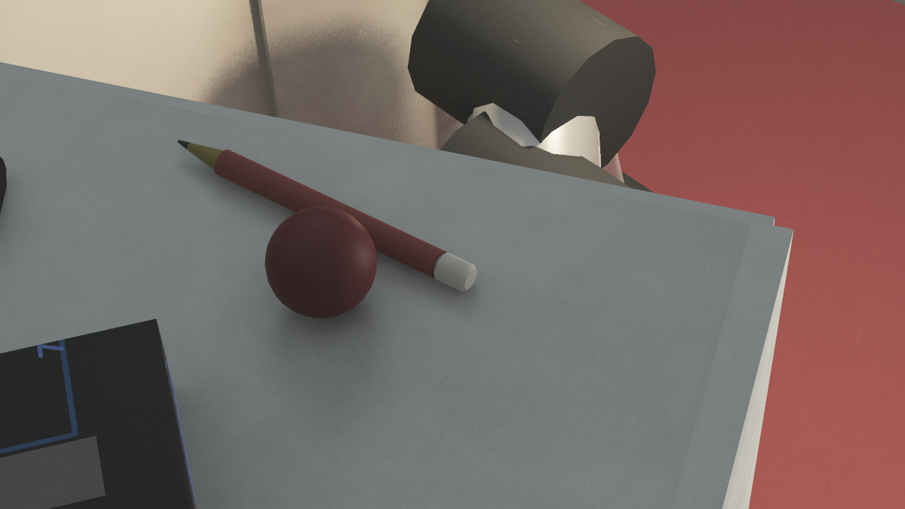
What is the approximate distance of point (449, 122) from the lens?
1.14 meters

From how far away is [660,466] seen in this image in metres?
0.40

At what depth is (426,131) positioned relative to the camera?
3.724 feet

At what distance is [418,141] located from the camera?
113.9cm

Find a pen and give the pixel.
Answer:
[310, 197]

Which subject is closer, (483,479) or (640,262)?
(483,479)

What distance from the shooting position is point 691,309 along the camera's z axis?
0.43 meters

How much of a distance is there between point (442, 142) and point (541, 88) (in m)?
0.29

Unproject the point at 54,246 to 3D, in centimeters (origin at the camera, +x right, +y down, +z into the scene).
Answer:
(-10.4, -0.2, 45.5)

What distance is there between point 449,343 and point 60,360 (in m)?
0.10

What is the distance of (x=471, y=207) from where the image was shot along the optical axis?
1.505 feet

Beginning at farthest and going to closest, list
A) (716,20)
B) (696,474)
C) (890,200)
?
(716,20) → (890,200) → (696,474)

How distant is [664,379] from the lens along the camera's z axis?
0.42 m

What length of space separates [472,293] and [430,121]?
2.291 ft

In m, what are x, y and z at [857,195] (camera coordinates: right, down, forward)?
(0.296, -0.043, 1.267)

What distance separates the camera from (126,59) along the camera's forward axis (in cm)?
92.8

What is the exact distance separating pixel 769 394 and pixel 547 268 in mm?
735

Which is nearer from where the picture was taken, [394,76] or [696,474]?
[696,474]
